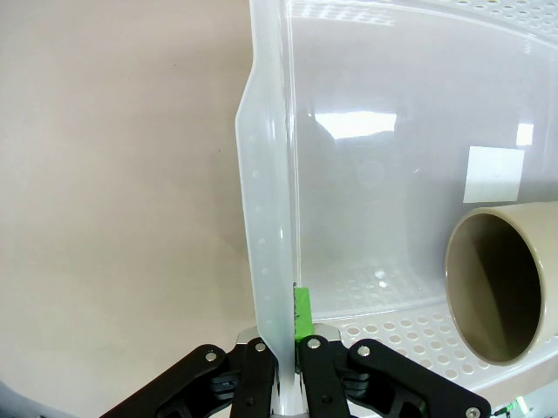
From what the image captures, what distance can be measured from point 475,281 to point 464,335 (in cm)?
3.5

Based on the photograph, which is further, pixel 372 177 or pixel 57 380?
pixel 57 380

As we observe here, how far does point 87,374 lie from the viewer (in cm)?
24.7

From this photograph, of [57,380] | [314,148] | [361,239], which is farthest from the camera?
[57,380]

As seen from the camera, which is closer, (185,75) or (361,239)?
(185,75)

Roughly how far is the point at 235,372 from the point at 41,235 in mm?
195

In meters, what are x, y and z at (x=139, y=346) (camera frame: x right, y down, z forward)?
(-0.113, 0.108, 0.225)

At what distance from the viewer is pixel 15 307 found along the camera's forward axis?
8.62 inches

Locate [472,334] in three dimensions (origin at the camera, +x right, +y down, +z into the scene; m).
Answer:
(0.117, 0.073, 0.156)

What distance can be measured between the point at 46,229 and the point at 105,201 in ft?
0.21

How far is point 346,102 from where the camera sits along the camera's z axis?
0.16m

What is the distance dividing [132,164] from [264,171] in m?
0.12

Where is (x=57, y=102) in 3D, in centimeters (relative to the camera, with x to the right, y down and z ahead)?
(-13.7, -6.9, 15.3)

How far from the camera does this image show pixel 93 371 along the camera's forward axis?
9.60 inches

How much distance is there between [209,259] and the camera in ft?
0.63

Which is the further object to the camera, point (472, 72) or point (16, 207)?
point (16, 207)

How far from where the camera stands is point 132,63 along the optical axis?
14.7cm

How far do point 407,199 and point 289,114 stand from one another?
0.09 metres

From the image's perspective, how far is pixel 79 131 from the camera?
16.1 centimetres

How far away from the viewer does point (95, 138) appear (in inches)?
6.43

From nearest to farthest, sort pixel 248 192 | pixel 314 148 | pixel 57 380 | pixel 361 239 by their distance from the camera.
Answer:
pixel 248 192 < pixel 314 148 < pixel 361 239 < pixel 57 380

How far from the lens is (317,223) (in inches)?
7.23

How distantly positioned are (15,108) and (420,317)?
31.8 cm
